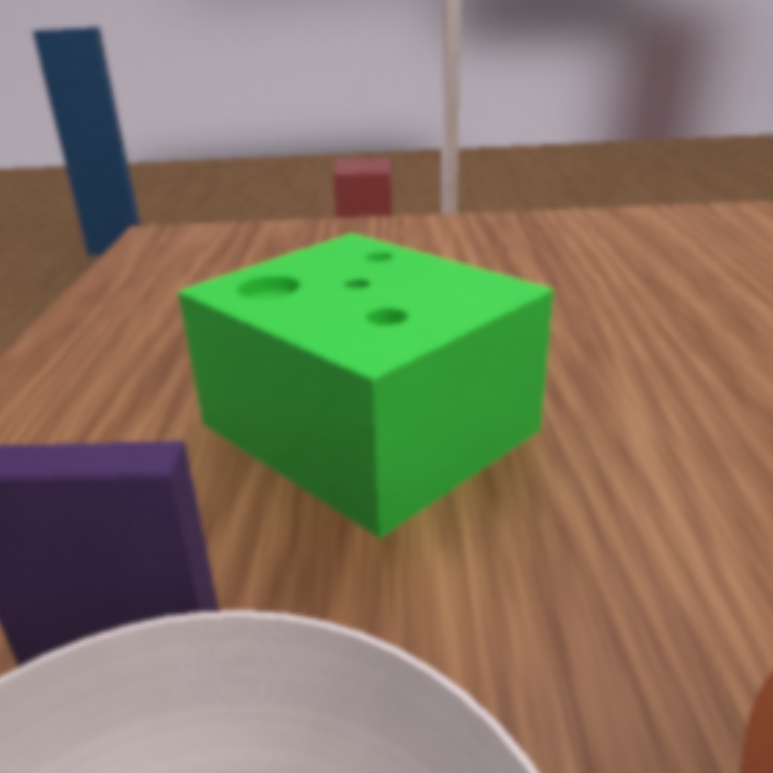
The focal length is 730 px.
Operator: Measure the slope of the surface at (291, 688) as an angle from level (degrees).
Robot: 79°.
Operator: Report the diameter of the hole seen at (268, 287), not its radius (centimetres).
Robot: 2.3cm.
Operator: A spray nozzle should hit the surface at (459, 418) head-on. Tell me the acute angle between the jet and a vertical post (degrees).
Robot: 90°.
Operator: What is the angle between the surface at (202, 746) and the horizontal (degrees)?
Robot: 64°.
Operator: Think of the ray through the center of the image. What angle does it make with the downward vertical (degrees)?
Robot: 61°.
